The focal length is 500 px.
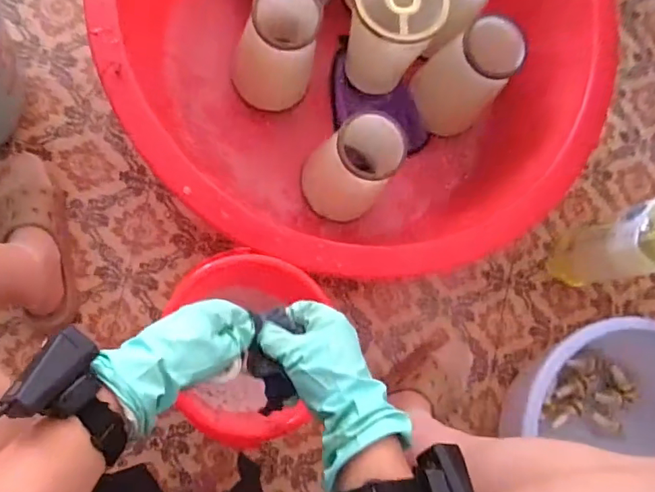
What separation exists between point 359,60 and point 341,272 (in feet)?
1.199

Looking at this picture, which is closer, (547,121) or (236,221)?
(236,221)

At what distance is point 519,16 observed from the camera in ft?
2.979

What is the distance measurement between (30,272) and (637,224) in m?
0.818

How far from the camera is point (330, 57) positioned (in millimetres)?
874

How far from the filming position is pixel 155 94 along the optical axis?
0.790 metres

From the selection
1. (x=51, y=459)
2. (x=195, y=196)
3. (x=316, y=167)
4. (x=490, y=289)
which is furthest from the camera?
(x=490, y=289)

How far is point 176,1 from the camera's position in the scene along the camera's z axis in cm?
80.4

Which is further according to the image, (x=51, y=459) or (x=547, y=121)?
(x=547, y=121)

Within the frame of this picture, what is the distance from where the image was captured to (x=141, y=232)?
74.9cm

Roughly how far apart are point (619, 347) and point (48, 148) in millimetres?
996

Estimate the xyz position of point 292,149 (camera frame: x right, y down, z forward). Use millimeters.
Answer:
(-64, -148, 837)

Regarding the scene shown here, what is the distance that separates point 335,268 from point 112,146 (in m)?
0.406

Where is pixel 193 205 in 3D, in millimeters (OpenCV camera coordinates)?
(-166, -47, 605)

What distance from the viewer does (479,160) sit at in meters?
0.867

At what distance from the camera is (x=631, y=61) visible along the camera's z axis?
110.2 cm

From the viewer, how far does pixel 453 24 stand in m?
0.868

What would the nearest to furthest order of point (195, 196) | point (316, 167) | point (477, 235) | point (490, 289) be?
point (195, 196) < point (477, 235) < point (316, 167) < point (490, 289)

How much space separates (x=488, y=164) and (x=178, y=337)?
607 mm

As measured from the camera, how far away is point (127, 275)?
0.729 m

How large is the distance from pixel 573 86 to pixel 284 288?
0.510m

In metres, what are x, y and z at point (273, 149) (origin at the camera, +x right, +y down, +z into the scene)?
(-0.093, -0.148, 0.829)
